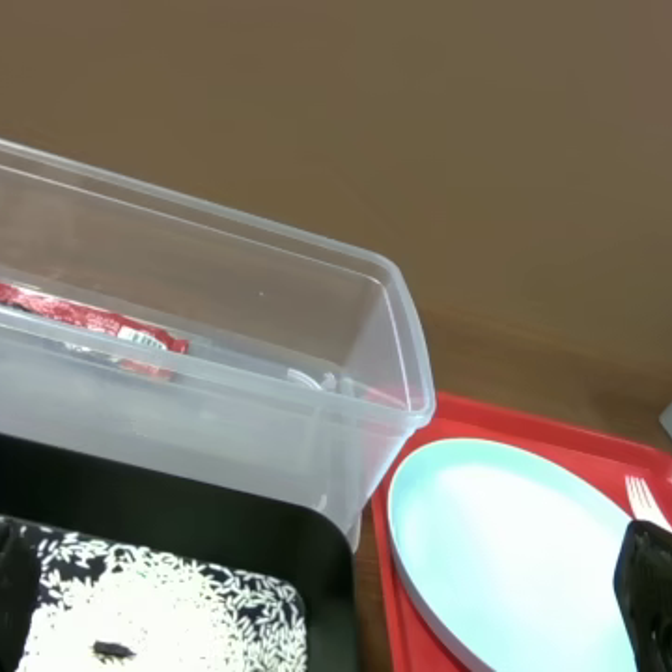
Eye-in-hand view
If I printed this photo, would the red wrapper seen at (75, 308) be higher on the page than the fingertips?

yep

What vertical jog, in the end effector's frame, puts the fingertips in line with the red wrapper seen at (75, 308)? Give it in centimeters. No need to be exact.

9 down

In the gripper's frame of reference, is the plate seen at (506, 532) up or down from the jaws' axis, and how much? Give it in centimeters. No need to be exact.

20 down

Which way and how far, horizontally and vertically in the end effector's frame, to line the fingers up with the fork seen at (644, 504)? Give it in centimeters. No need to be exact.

23 right; 23 down

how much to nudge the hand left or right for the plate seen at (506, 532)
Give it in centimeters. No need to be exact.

11 right

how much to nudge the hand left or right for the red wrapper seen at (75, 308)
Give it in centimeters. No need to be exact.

17 left

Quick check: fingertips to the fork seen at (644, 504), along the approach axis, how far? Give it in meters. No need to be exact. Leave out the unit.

0.27

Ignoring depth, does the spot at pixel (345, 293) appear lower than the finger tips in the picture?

nope

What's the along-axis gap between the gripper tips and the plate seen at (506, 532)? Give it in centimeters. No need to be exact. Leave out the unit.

21

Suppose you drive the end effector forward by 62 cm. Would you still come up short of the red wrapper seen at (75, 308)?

nope

